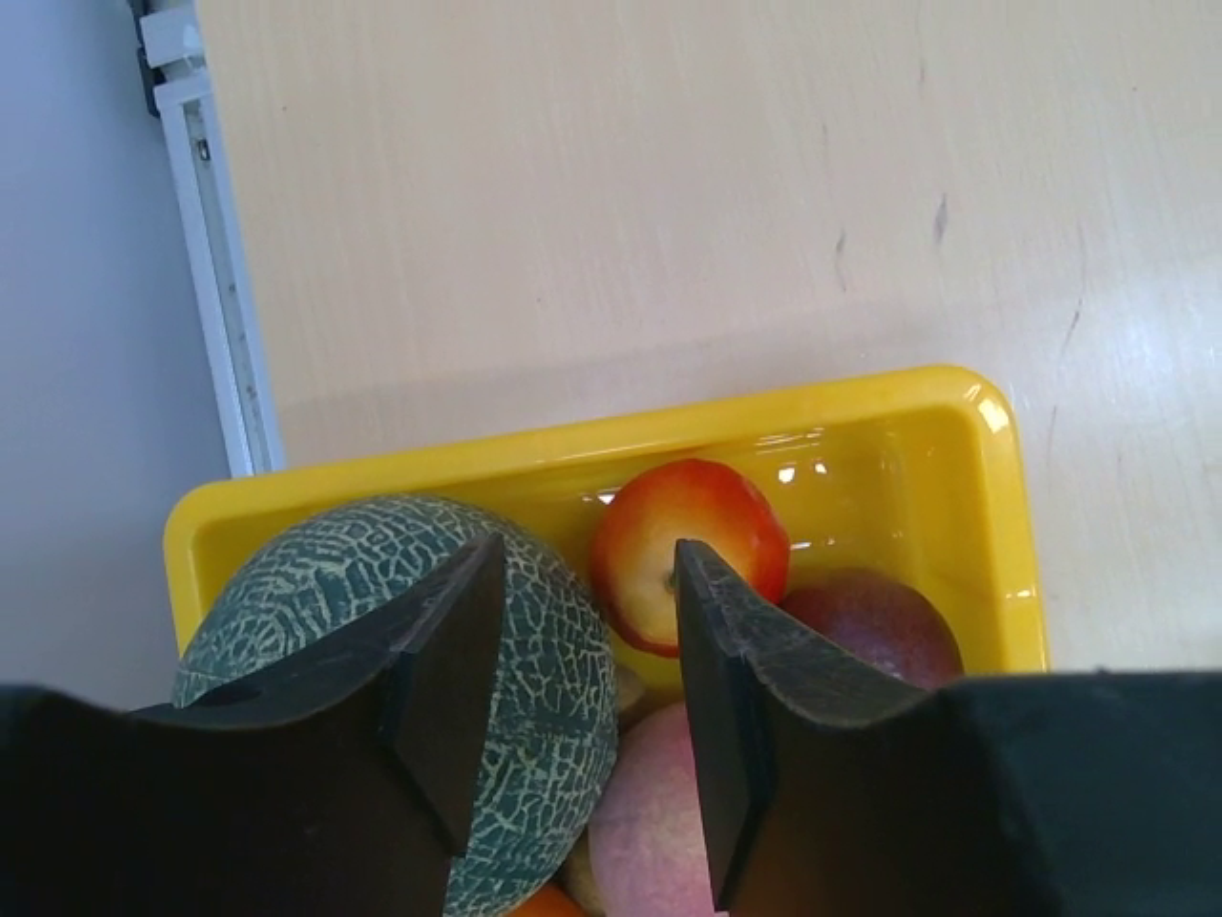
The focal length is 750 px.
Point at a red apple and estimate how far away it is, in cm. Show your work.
Position in the image: (694, 497)
Edges: (598, 597), (768, 505)
Span in pixels = √((768 - 598)² + (597 - 505)²) = 193 px
Actual span ≈ 5.8 cm
Depth = focal length × actual span / span in pixels = 750 × 5.8 / 193 = 22.5 cm
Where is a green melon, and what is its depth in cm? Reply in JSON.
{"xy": [350, 558], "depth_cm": 17.7}
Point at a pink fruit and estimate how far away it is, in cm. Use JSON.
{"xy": [646, 831], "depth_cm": 19.7}
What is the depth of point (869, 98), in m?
0.250
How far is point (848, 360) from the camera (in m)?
0.253
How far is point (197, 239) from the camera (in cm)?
31.3
